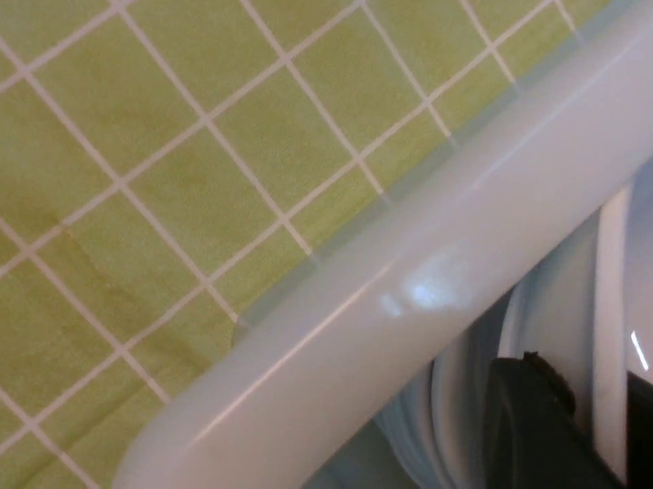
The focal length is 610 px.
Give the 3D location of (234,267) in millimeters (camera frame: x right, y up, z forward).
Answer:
(-34, -8, 228)

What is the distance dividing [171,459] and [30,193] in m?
0.149

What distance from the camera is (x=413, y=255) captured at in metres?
0.095

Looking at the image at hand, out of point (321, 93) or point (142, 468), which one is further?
point (321, 93)

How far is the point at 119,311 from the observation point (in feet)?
0.719

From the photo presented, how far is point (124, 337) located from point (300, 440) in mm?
147

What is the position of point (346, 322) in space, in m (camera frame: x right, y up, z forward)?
(0.003, -0.012, 0.092)

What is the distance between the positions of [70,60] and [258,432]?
167mm

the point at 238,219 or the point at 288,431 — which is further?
the point at 238,219

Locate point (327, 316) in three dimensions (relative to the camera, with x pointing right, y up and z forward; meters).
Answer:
(0.000, -0.011, 0.091)

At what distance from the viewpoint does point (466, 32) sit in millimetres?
252

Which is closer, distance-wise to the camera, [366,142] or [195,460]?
[195,460]

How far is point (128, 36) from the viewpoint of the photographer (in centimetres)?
21.2

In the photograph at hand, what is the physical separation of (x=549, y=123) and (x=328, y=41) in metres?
0.148

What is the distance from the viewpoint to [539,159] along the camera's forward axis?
0.102 meters

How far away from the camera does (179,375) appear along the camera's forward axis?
0.733 ft

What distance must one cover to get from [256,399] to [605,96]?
76 millimetres

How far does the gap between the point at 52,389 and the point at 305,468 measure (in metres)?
0.150

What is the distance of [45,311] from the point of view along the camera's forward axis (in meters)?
0.208

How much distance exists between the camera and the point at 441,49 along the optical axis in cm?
24.9

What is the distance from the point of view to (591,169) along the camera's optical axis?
104 millimetres
